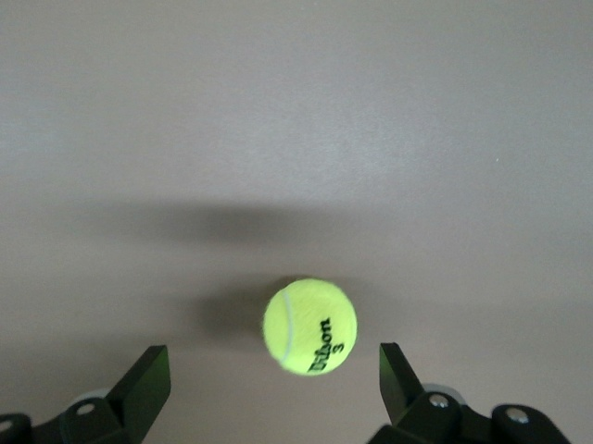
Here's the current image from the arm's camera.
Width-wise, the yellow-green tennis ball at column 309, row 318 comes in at 6.7 centimetres.
